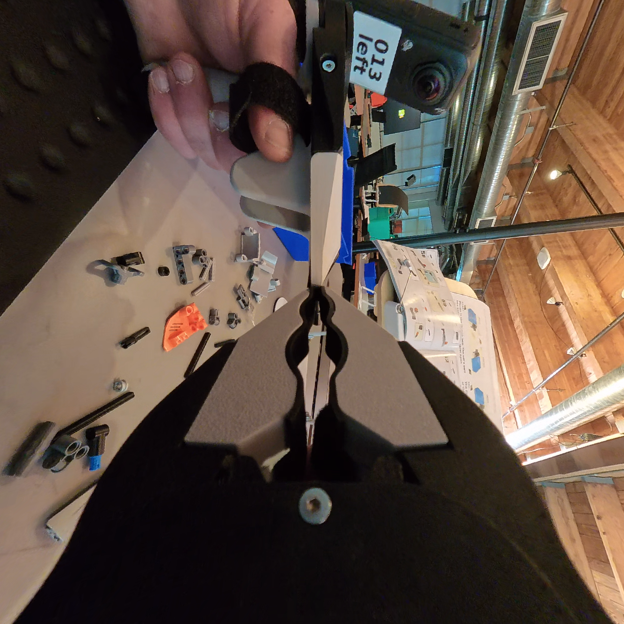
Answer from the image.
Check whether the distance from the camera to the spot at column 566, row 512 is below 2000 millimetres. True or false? False.
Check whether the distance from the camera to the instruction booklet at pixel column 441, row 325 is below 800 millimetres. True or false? True.
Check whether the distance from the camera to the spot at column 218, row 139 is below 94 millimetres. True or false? False.
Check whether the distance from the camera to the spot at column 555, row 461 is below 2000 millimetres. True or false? False.
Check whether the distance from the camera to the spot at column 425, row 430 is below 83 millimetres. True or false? True.
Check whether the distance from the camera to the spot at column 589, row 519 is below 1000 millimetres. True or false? False.
